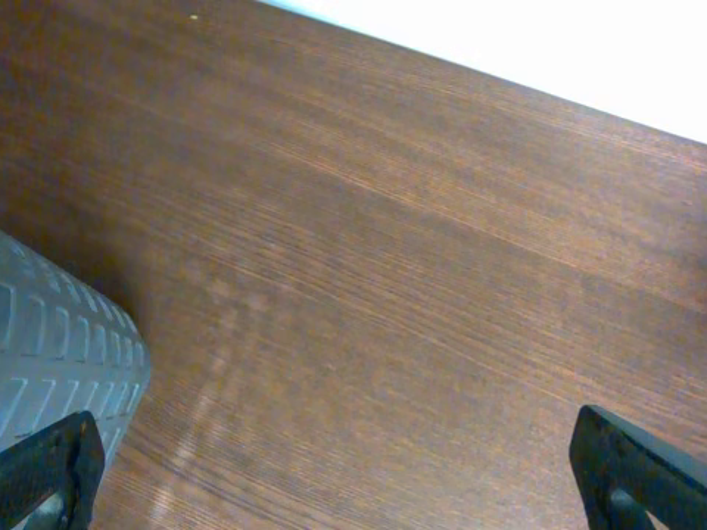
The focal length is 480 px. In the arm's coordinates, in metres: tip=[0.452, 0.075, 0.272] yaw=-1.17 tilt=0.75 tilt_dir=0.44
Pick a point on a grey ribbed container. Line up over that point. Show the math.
Grey ribbed container: at (6, 348)
Where the gripper would land: (352, 416)
Error right in the image ≈ -0.132 m
Error up in the image ≈ 0.028 m
Image right, in the arm's axes = (cos(yaw), sin(yaw)) = (cos(-1.17), sin(-1.17)) = (0.390, -0.921)
Image up, in the arm's axes = (-sin(yaw), cos(yaw)) = (0.921, 0.390)
Move = error right × image right + error up × image up = -0.132 × (0.390, -0.921) + 0.028 × (0.921, 0.390) = (-0.026, 0.132) m
Goal = tip + move = (0.452, 0.075) + (-0.026, 0.132) = (0.426, 0.207) m
Distance to move = √((-0.026)² + 0.132²) = 0.135 m
Already lined up (within 0.02 m)? 0.135 ≥ 0.02, so no
